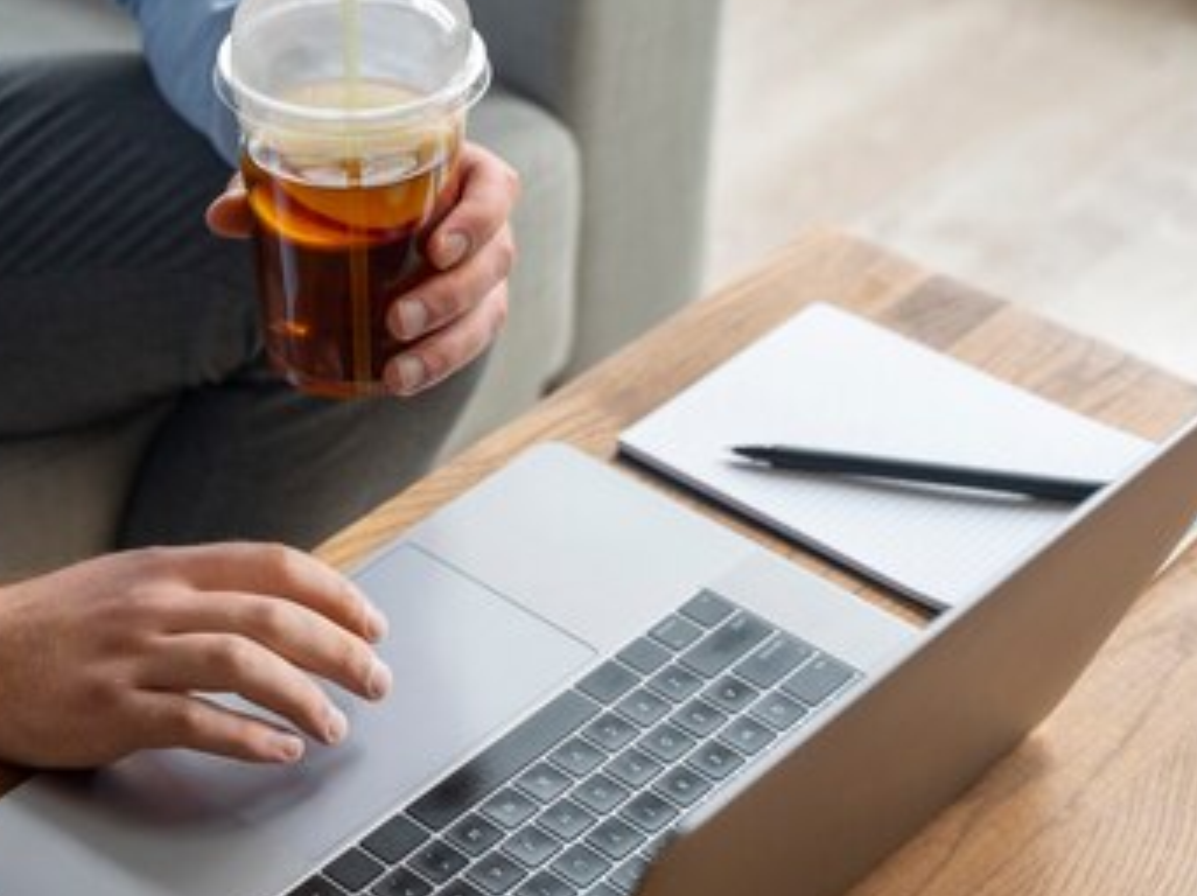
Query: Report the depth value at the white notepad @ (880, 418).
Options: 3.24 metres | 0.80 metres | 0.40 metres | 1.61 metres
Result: 1.61 metres
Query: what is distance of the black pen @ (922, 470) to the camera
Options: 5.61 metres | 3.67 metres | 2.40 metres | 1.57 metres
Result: 1.57 metres
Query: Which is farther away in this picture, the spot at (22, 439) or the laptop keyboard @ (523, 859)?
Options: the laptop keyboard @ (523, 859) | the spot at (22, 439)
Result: the spot at (22, 439)
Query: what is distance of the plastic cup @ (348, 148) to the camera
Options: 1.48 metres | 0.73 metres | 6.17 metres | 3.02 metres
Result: 1.48 metres
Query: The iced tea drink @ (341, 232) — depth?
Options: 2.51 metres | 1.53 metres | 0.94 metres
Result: 1.53 metres
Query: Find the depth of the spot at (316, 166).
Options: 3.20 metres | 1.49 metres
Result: 1.49 metres
